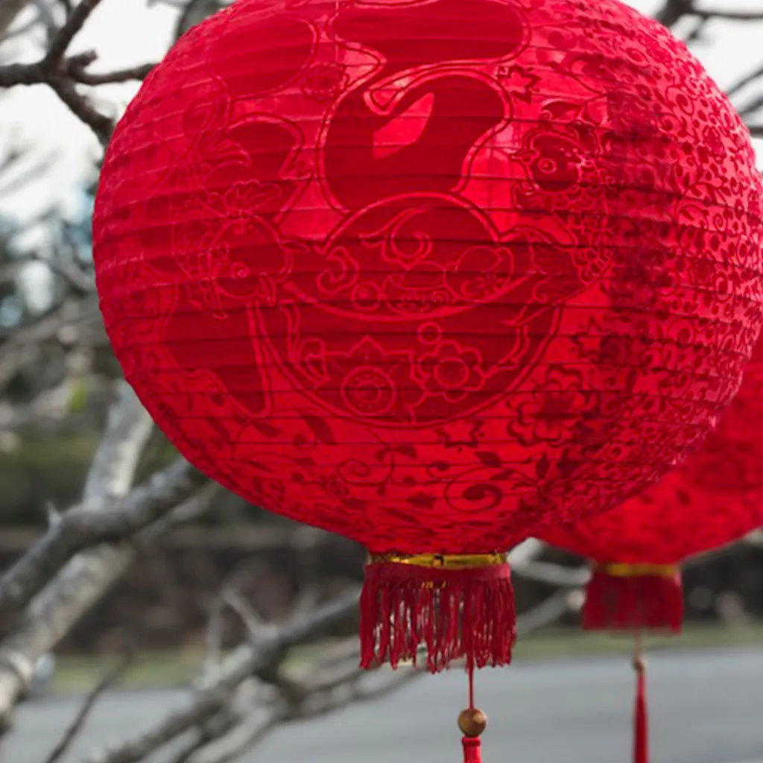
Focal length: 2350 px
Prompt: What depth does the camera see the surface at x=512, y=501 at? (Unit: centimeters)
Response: The surface at x=512, y=501 sits about 121 cm away.

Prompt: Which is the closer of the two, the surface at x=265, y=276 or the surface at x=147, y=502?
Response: The surface at x=265, y=276 is in front.

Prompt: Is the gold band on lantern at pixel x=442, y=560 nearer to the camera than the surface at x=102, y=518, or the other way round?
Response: I'd say the gold band on lantern at pixel x=442, y=560.

